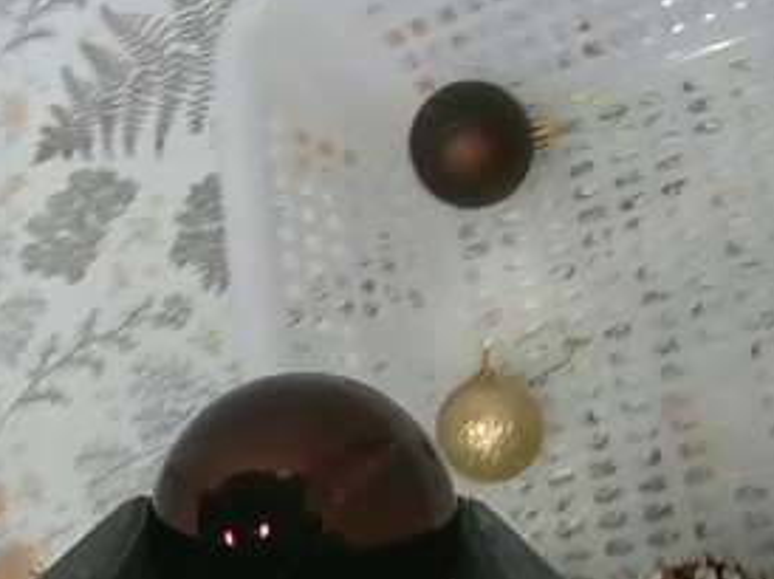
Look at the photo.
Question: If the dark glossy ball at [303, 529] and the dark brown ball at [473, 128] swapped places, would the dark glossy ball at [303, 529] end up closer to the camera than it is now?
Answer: no

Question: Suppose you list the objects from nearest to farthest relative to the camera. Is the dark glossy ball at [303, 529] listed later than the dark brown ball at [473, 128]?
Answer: no

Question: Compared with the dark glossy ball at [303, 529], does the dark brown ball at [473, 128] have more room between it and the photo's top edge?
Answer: no

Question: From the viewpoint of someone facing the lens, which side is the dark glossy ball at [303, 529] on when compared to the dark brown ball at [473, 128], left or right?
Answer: right

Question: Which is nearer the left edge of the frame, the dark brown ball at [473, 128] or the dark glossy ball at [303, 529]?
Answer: the dark glossy ball

